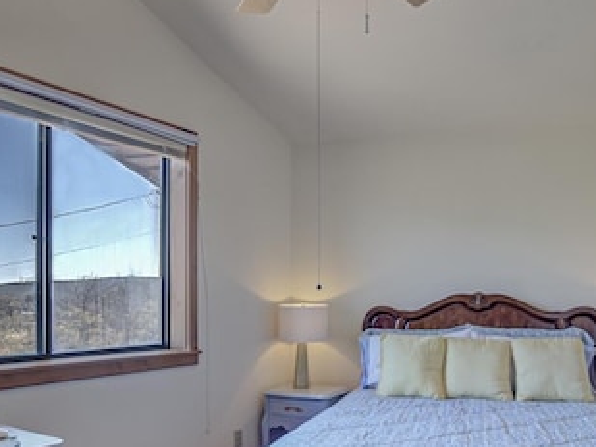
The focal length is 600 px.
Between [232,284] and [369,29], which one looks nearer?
[369,29]

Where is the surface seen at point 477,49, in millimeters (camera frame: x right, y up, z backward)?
(1010, 966, -3387)

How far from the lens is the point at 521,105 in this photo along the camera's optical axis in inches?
152

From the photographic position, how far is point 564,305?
389 centimetres

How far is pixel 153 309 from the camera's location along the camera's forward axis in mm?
3554

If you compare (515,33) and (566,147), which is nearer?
(515,33)

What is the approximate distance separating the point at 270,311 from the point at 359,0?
2198mm

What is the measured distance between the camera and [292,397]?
12.9 ft

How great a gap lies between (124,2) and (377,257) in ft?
7.51

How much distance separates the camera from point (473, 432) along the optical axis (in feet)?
8.13

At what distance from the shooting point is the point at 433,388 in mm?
3309

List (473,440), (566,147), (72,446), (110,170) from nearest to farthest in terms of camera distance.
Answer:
(473,440) < (72,446) < (110,170) < (566,147)

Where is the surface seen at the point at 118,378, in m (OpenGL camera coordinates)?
(-0.92, -0.81, -3.13)

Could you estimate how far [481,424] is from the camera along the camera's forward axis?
2.62m

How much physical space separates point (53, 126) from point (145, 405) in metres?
1.50

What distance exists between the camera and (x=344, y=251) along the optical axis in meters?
4.49

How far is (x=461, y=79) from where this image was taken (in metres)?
3.67

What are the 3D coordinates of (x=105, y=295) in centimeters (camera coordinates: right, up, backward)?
(-103, -40, -330)

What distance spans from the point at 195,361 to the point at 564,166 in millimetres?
2750

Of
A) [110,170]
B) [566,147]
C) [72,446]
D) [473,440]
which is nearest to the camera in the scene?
[473,440]

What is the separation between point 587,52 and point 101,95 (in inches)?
102

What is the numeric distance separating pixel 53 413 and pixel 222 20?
7.16 ft

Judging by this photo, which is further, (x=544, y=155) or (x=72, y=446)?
(x=544, y=155)
